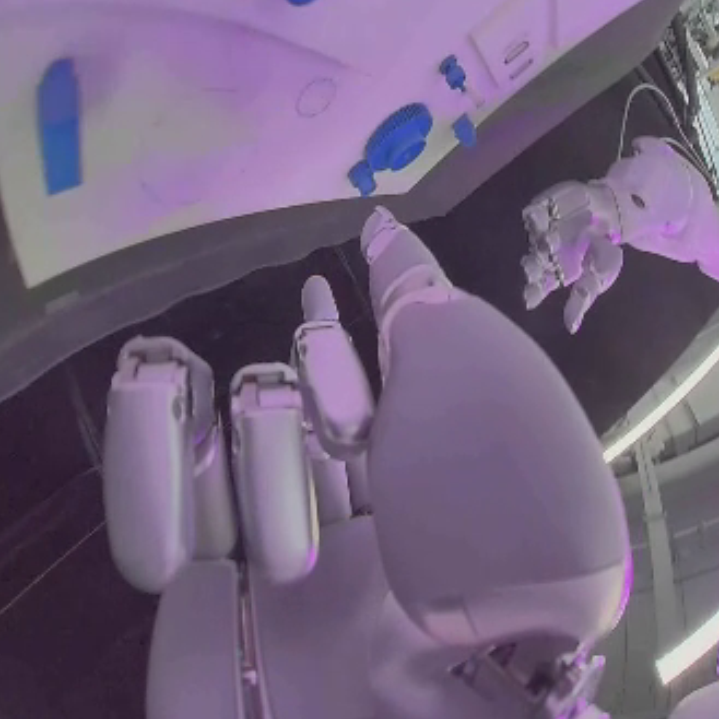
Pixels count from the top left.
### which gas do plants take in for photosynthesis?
Carbon dioxide

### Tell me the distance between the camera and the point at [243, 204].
7.1 inches

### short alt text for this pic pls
Robot hands near blue parts

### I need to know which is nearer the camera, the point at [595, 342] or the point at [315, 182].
the point at [315, 182]

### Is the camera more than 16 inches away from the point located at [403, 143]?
no

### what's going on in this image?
A robot hand is in the foreground near a pale surface with blue parts on it, with a second robot hand off to the right.

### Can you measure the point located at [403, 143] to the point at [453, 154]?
7.7 inches

